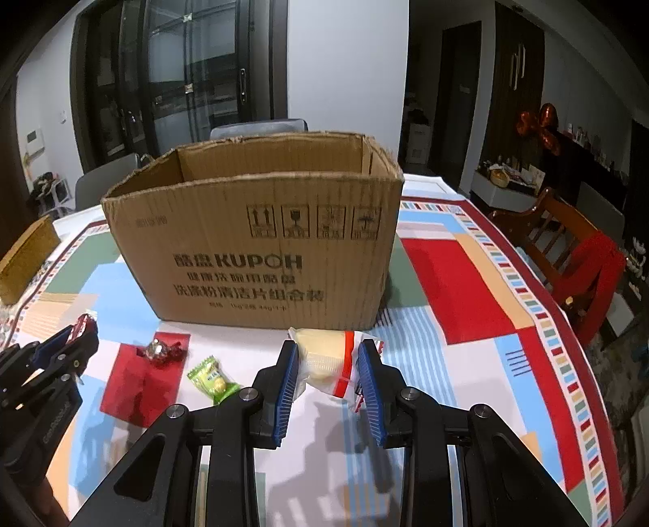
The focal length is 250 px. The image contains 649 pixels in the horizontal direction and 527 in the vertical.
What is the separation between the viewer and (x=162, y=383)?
7.10 inches

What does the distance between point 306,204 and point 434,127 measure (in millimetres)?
3475

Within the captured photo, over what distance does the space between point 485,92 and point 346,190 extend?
261.2cm

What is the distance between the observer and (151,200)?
0.436 feet

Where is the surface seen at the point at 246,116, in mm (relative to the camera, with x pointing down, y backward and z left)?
(-895, -1110, 452)

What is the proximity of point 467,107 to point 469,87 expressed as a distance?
24.2 centimetres

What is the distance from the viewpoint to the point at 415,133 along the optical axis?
276.4cm

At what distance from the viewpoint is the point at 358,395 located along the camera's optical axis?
0.346ft

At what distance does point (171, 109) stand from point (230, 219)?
1562 mm

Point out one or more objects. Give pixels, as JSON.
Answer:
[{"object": "red cloth", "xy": [584, 264]}]

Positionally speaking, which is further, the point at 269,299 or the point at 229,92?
the point at 229,92

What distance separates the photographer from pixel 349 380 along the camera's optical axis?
0.10m

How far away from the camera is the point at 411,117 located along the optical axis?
273.9 cm

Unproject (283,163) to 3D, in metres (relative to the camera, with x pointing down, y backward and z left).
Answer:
(-0.130, -0.256, 0.050)

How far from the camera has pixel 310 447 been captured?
0.15 m

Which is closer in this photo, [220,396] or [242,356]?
[220,396]

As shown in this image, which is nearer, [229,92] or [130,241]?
[130,241]

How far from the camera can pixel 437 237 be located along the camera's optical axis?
362 mm
